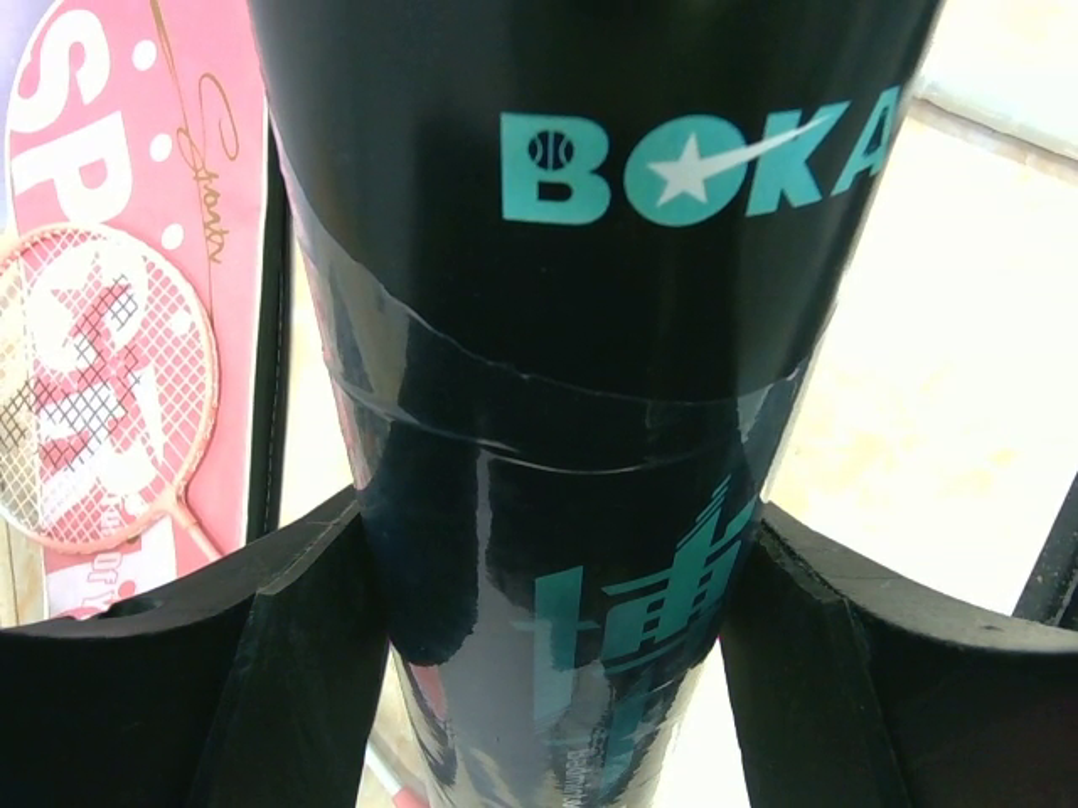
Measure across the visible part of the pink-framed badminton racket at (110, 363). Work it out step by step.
Actual size: about 21.6 cm
Endpoints: (110, 229), (110, 547)
Size in the image = 547 - 229 = 318 px
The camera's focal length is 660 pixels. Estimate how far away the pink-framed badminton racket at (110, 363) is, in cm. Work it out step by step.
Distance from the camera = focal length * actual size / size in the image = 660 * 21.6 / 318 = 44.8 cm
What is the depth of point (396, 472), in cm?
8.2
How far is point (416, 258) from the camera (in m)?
0.06
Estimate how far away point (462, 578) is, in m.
0.09
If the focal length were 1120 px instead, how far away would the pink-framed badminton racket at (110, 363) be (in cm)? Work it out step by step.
Distance from the camera = focal length * actual size / size in the image = 1120 * 21.6 / 318 = 76.1 cm
